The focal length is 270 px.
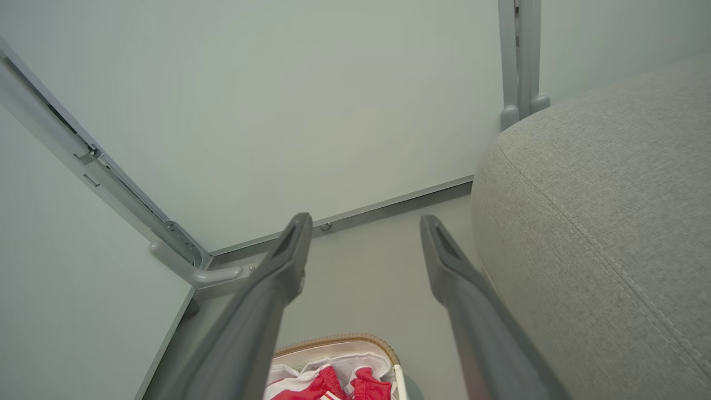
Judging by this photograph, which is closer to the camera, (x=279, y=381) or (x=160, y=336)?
(x=279, y=381)

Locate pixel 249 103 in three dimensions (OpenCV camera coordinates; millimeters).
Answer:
(-236, -215, 603)

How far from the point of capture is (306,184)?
730 mm

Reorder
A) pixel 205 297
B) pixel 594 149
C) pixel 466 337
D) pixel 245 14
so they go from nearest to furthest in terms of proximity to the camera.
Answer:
pixel 466 337
pixel 594 149
pixel 245 14
pixel 205 297

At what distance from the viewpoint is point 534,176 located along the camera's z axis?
0.294 meters

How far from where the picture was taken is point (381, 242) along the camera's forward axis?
0.755 m

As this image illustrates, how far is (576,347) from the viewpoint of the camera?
0.218m

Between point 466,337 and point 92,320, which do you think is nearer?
point 466,337

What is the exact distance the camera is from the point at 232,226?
81.5 cm

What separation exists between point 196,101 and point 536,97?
29.85 inches

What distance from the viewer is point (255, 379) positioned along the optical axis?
61 mm

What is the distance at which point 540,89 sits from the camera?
0.591 meters

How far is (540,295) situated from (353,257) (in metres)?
0.528

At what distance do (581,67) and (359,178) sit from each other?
552 mm

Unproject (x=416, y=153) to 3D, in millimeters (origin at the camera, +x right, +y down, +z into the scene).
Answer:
(154, -116, 681)

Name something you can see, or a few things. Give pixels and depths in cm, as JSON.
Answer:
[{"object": "basket", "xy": [333, 340], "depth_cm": 42.4}]

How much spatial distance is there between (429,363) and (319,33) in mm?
654

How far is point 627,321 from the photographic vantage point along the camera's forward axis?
0.179m
